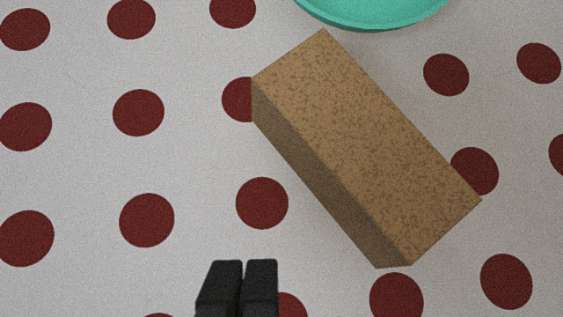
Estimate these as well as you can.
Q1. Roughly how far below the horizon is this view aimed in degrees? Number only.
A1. 74

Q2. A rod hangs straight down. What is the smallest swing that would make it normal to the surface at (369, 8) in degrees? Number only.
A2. 0

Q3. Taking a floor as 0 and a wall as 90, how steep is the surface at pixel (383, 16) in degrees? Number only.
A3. 33

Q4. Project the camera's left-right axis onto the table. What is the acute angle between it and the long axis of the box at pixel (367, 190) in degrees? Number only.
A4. 51

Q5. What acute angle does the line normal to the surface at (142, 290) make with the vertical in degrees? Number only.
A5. 0

